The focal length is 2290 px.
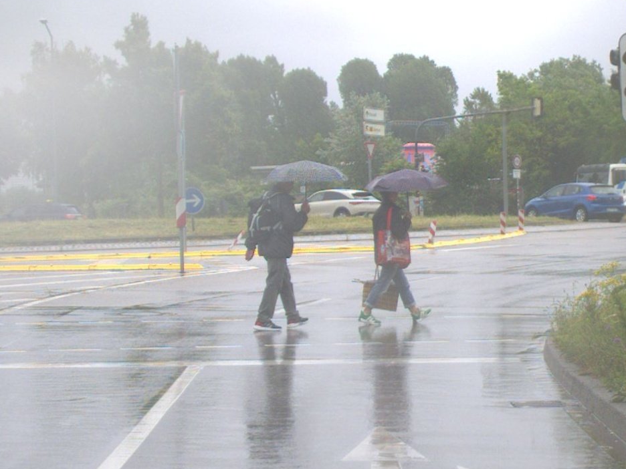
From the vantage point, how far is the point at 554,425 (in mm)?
62244

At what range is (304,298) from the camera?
80.8ft

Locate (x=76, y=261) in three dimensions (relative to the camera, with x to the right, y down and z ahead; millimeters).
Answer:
(-4444, 506, 43459)

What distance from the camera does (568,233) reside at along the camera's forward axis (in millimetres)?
62238

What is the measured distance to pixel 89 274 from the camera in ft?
125

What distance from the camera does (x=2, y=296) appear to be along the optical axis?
103 ft

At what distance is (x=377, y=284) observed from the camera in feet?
83.7

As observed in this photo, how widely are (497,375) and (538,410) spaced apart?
1475mm

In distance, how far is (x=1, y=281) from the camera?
35508 millimetres

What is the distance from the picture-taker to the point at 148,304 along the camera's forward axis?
124 ft

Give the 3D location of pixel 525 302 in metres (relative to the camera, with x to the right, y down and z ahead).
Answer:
(5.82, 1.86, 62.57)

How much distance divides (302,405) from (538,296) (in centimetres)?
3859

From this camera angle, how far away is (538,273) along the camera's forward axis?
5473 cm

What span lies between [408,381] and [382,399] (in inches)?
15.0

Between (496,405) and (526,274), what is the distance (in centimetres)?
366

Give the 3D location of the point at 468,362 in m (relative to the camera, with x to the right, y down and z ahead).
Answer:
(4.25, 3.49, 62.54)

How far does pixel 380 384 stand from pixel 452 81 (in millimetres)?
37304
